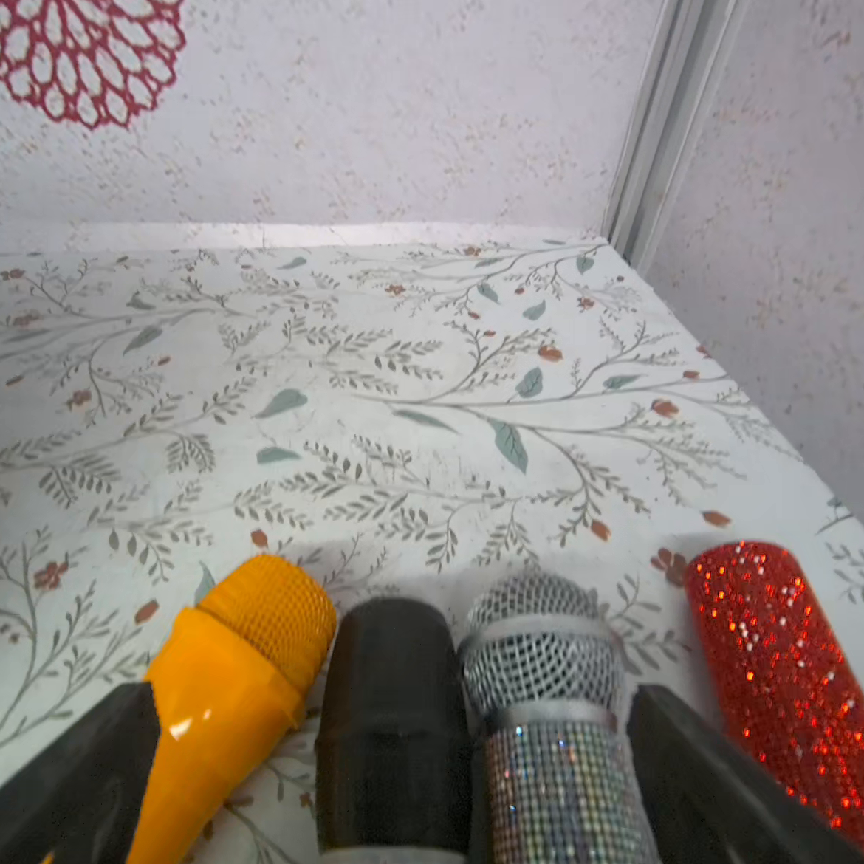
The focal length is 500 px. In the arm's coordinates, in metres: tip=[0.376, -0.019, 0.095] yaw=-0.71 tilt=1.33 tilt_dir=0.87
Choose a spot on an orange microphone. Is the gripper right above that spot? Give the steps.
Orange microphone: at (226, 692)
Going straight down, the gripper lands at: (394, 798)
Gap right in the image ~ -0.048 m
Gap up in the image ~ 0.022 m
Image right, in the arm's axes = (cos(yaw), sin(yaw)) = (cos(-0.71), sin(-0.71)) = (0.758, -0.652)
Image up, in the arm's axes = (-sin(yaw), cos(yaw)) = (0.652, 0.758)
Move = gap right * image right + gap up * image up = -0.048 * (0.758, -0.652) + 0.022 * (0.652, 0.758) = (-0.022, 0.048) m
New position = tip + move = (0.376, -0.019) + (-0.022, 0.048) = (0.354, 0.029) m
Distance to move = sqrt((-0.022)**2 + 0.048**2) = 0.053 m
Lined up (within 0.02 m)? 0.053 >= 0.02, so no
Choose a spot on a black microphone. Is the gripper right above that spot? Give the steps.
Black microphone: at (392, 721)
Going straight down, the gripper lands at: (394, 798)
Gap right in the image ~ -0.001 m
Gap up in the image ~ 0.016 m
Image right, in the arm's axes = (cos(yaw), sin(yaw)) = (cos(-0.71), sin(-0.71)) = (0.758, -0.652)
Image up, in the arm's axes = (-sin(yaw), cos(yaw)) = (0.652, 0.758)
Move = gap right * image right + gap up * image up = -0.001 * (0.758, -0.652) + 0.016 * (0.652, 0.758) = (0.010, 0.013) m
New position = tip + move = (0.376, -0.019) + (0.010, 0.013) = (0.386, -0.006) m
Distance to move = sqrt(0.010**2 + 0.013**2) = 0.016 m
Lined up (within 0.02 m)? 0.016 < 0.02, so yes
